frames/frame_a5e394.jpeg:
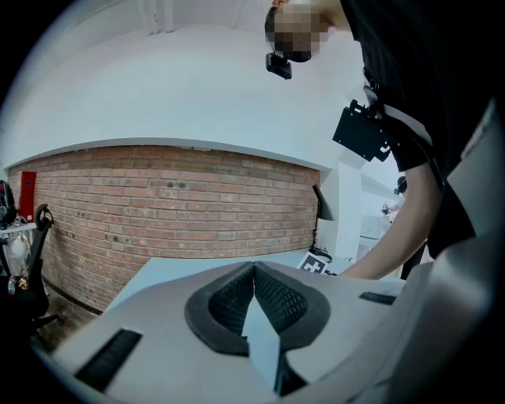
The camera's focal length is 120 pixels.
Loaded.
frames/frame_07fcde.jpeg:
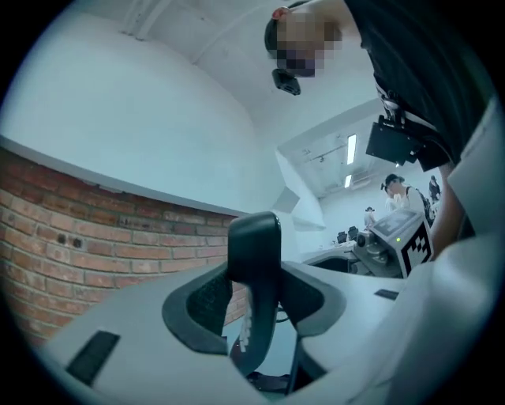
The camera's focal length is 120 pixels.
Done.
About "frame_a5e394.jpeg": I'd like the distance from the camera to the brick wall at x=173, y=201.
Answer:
about 625 mm
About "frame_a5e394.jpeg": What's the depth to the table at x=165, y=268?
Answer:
about 491 mm
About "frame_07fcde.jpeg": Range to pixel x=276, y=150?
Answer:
about 1182 mm
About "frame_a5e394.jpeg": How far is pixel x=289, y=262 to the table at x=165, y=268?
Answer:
about 722 mm
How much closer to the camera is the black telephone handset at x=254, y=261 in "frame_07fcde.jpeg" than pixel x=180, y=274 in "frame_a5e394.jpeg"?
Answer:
392 mm
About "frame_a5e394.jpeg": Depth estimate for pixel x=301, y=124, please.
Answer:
about 758 mm
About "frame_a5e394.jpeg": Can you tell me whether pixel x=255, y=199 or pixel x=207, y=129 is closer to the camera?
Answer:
pixel x=207, y=129
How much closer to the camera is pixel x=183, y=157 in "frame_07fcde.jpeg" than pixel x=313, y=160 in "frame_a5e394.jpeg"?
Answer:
257 mm
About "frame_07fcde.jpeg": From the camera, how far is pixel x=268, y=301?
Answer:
about 85 mm
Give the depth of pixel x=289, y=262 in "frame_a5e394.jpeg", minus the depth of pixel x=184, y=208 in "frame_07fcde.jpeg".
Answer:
113 mm
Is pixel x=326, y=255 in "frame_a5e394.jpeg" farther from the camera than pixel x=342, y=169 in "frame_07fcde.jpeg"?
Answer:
no
